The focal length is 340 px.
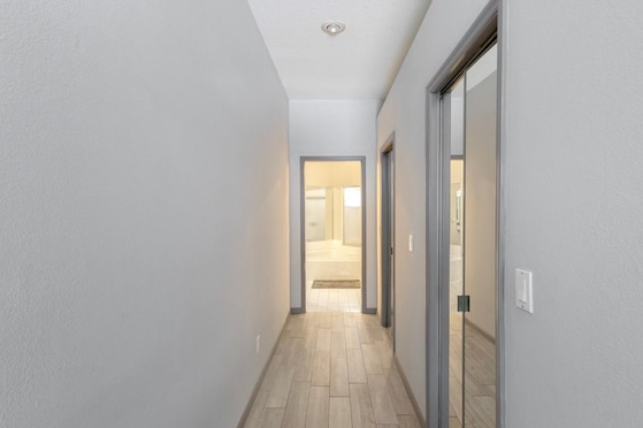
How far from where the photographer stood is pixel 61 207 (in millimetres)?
704

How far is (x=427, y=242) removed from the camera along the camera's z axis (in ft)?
6.28

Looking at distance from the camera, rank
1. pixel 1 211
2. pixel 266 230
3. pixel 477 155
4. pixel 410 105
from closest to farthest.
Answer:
pixel 1 211, pixel 477 155, pixel 410 105, pixel 266 230

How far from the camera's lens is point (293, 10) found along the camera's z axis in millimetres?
2309

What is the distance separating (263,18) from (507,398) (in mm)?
2579

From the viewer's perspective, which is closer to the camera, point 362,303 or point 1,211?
point 1,211

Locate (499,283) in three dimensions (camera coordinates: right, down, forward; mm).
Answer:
(575, 224, 1074)

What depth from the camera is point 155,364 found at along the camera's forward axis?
1079mm

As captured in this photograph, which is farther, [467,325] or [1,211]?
[467,325]

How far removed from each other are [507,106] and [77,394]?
136cm

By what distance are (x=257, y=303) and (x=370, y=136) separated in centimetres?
267

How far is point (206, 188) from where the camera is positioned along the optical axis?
1510 mm

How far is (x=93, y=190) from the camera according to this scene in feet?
2.61

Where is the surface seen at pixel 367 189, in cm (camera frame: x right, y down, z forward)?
(59, -31, 426)

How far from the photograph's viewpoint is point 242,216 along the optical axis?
6.84 feet

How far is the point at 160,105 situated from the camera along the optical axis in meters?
1.11

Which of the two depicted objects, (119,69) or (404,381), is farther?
(404,381)

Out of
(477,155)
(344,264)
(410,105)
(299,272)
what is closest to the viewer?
(477,155)

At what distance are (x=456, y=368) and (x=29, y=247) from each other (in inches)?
71.3

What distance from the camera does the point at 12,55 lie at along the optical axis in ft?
2.01

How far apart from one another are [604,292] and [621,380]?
0.54ft

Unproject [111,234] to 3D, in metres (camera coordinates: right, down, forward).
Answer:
(-0.53, 0.05, 0.86)

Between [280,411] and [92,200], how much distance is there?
203cm
